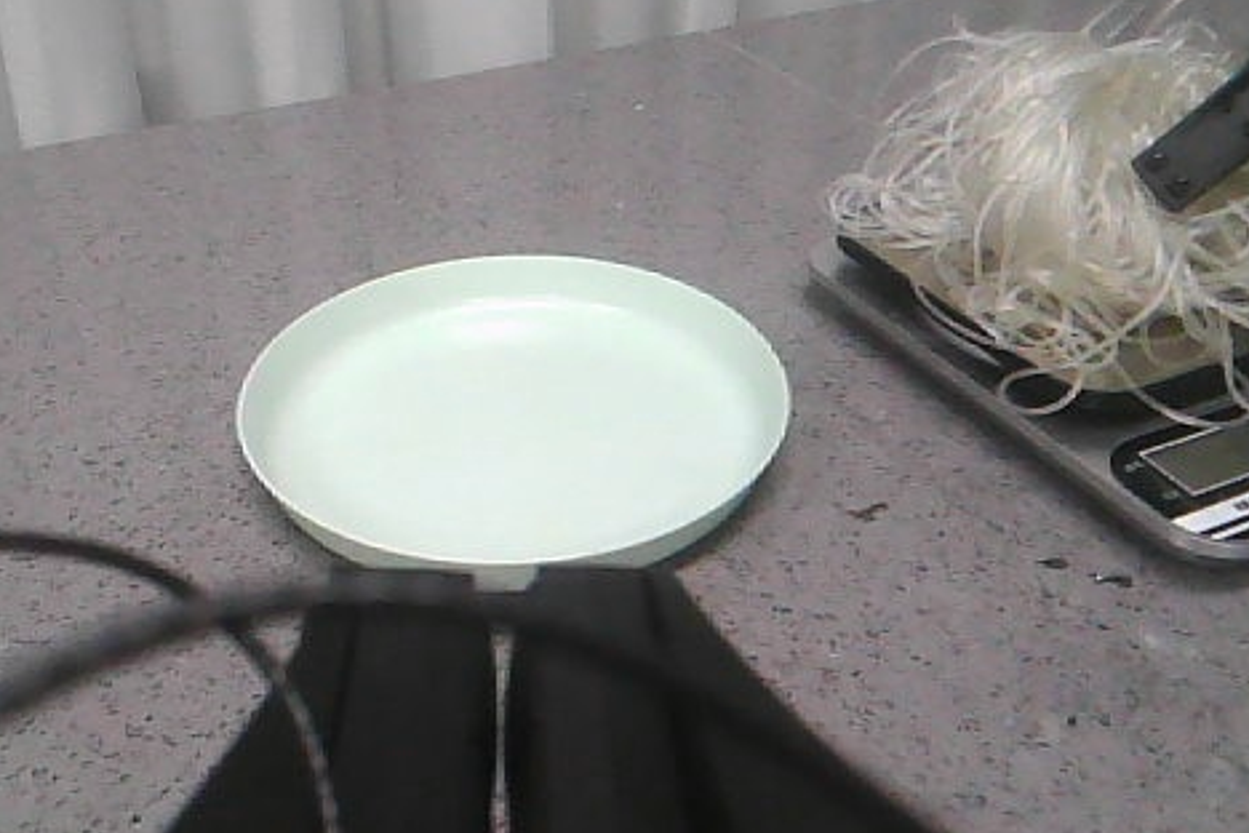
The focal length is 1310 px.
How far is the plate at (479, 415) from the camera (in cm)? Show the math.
Actual size ≈ 18.0 cm
Edges: (238, 415), (788, 415)
Size in the image = 788 - 238 = 550 px
Depth = focal length × actual size / size in the image = 1310 × 18.0 / 550 = 42.9 cm
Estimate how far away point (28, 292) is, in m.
0.56
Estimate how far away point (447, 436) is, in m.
0.45
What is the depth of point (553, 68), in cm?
76.7
